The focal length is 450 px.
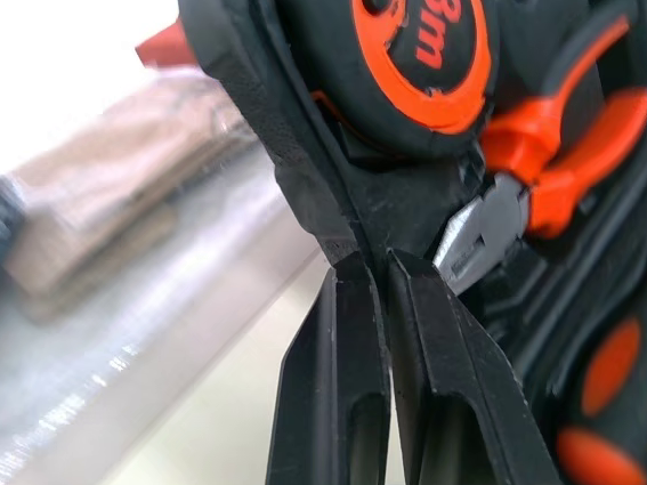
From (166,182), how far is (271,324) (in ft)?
0.455

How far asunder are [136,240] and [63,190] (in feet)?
0.285

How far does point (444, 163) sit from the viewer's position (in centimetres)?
10.9

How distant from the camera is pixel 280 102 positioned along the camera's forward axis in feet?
0.254

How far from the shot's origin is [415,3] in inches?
3.50

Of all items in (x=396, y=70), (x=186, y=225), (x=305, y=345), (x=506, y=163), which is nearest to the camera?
(x=305, y=345)

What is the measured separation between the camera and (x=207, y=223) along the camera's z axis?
27.9cm

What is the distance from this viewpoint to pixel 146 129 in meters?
0.339

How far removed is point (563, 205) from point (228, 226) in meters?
0.186

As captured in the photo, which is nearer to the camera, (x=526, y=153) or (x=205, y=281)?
(x=526, y=153)

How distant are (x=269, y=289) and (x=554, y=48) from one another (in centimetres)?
15.2

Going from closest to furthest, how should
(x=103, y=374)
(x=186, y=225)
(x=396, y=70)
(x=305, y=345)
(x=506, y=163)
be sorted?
(x=305, y=345) < (x=396, y=70) < (x=506, y=163) < (x=103, y=374) < (x=186, y=225)

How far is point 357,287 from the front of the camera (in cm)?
8.1

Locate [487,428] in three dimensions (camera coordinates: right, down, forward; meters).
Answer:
(0.021, 0.024, 0.056)

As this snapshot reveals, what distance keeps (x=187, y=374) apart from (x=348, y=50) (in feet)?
0.541

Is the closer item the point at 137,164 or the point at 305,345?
the point at 305,345

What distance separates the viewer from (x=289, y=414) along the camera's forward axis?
59mm

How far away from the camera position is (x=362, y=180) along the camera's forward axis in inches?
3.59

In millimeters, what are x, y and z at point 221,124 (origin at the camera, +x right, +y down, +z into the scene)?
(-70, -82, 316)

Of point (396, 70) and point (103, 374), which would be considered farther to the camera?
point (103, 374)

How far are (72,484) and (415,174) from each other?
0.605 feet

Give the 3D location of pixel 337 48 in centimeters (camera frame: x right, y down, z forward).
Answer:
(0.2, -3.4, 7.8)

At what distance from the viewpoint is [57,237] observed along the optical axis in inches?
11.17
